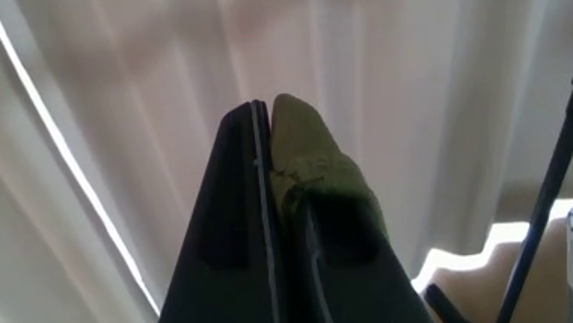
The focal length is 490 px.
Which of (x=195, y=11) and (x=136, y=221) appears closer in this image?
(x=195, y=11)

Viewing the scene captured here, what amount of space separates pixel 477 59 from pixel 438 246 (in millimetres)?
504

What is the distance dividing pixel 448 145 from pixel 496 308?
498 mm

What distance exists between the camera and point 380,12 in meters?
0.748

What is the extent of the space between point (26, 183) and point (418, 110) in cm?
67.6

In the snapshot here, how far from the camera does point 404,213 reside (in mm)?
1082

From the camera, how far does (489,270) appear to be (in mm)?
1313

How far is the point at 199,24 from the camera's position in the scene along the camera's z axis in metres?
0.666

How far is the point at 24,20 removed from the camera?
0.589 m

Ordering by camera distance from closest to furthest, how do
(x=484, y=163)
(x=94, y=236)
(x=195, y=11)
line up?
(x=195, y=11), (x=94, y=236), (x=484, y=163)

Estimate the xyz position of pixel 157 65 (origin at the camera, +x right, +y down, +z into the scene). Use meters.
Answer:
(-0.181, -0.134, 0.666)

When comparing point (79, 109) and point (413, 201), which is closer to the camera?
point (79, 109)

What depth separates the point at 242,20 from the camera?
67.6 cm

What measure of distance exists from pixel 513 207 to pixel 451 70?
0.472 m

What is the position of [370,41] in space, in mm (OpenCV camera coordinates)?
(127, -188, 776)

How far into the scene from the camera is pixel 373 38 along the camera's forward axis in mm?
774

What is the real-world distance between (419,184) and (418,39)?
1.114 feet

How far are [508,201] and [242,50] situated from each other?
2.530 ft

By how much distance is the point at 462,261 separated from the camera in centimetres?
127.4

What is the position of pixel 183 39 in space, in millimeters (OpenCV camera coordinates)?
(-145, -169, 665)

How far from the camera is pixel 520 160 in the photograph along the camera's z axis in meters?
1.083

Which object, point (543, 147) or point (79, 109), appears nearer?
point (79, 109)

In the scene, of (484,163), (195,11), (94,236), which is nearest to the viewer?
(195,11)
